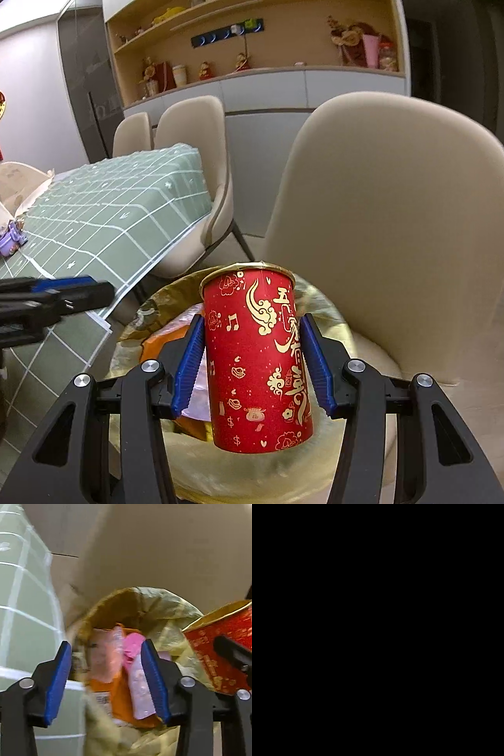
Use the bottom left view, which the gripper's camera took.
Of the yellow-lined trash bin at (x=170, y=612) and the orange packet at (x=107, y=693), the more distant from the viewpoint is the yellow-lined trash bin.
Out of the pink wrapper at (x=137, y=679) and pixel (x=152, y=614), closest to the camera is the pink wrapper at (x=137, y=679).
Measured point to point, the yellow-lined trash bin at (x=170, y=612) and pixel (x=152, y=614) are 2.6 cm apart.
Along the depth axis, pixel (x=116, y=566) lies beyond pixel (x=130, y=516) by 6.9 cm.
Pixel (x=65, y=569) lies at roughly 118.1 cm from the camera.
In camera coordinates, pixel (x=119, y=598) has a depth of 24.4 cm.
